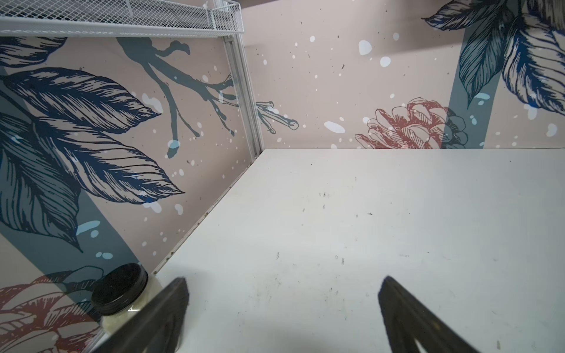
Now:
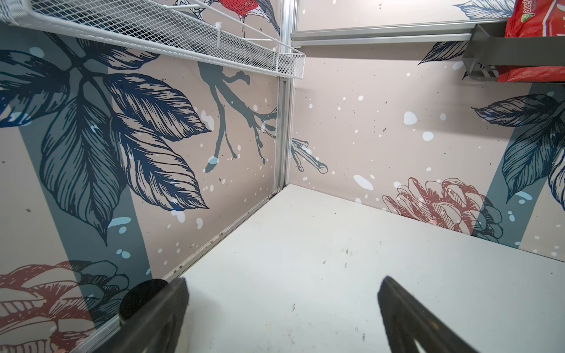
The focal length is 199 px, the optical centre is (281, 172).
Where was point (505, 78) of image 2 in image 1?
out of view
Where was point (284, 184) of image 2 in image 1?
[261, 151]
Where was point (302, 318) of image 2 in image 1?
[286, 262]
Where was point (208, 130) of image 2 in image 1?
[157, 113]
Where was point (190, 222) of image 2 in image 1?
[168, 210]
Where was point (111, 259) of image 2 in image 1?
[93, 263]
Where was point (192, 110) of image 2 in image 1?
[129, 96]
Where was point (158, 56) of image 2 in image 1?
[64, 41]
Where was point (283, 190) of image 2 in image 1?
[260, 157]
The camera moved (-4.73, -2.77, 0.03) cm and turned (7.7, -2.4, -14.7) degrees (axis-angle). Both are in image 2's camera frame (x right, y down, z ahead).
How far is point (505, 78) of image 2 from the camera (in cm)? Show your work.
In image 1: out of view, so can't triangulate
Depth ≈ 31.5 cm
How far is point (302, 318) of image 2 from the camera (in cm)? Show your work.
In image 1: (286, 262)
Lens distortion: small, but non-square pixels can throw off triangulation
Depth ≈ 28.3 cm
